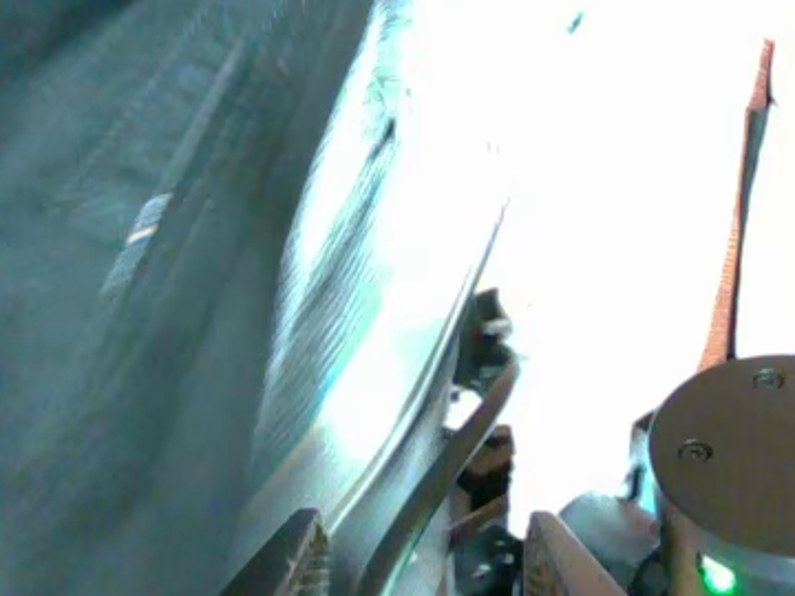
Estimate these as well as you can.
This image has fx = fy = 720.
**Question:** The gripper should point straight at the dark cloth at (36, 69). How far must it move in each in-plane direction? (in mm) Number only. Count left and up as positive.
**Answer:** (121, 38)

